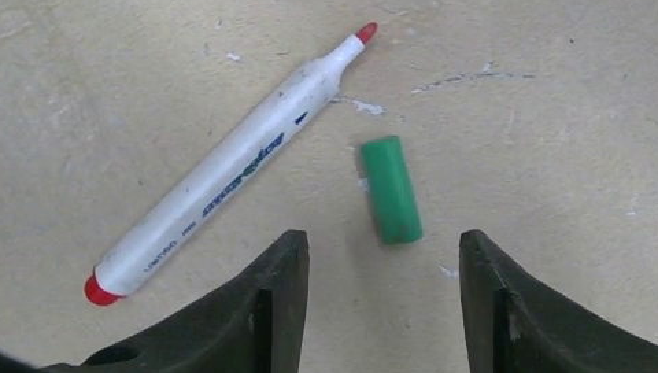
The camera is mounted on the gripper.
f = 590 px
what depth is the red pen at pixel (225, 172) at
Approximately 16.7 cm.

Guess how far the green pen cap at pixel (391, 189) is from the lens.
Close to 17.3 cm.

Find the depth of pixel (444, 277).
That's 18.0 cm.

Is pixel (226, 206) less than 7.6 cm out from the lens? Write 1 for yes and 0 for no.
0

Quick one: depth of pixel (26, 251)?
The depth is 18.4 cm.

